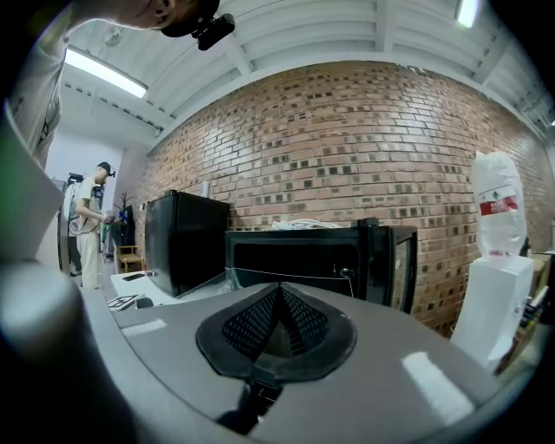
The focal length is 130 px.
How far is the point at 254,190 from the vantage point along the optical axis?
79.6cm

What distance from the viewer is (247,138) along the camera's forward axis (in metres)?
0.855

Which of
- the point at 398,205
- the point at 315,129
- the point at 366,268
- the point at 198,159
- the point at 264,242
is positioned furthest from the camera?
the point at 198,159

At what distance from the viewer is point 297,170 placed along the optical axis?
0.709 metres

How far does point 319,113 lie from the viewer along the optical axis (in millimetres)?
682

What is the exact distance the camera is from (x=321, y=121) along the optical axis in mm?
676

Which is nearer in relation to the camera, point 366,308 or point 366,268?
point 366,308

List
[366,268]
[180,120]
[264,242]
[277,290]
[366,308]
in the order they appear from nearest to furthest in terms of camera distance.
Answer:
[366,308] → [277,290] → [366,268] → [264,242] → [180,120]

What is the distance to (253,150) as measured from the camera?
825 mm

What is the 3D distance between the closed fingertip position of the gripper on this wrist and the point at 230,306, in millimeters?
46

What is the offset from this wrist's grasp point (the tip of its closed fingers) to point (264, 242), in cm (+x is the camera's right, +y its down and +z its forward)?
(-2.6, 0.2, 20.8)

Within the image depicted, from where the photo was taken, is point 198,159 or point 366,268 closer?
point 366,268

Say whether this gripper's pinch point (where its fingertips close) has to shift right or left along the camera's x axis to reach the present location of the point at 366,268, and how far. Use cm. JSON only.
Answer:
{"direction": "right", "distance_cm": 16.6}

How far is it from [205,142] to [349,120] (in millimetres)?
1188

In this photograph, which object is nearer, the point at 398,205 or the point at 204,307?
the point at 204,307

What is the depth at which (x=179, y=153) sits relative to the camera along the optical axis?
3.968ft

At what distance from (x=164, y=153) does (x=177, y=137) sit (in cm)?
34.3

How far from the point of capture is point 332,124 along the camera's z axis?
0.652m

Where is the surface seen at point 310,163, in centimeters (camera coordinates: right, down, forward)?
(17.9, -31.4, 68.4)

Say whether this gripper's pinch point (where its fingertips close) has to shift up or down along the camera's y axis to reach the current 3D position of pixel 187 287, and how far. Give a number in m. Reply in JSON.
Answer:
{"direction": "down", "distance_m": 0.264}

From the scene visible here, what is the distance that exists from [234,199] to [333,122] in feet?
2.602

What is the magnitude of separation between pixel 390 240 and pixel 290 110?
993 millimetres

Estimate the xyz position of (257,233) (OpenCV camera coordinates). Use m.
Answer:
(-0.054, 0.035, 0.326)

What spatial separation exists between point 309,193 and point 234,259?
1.644ft

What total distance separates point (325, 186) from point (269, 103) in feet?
2.669

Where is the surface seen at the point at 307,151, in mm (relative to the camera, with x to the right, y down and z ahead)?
(166, -395, 695)

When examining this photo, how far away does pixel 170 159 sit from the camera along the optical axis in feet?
4.224
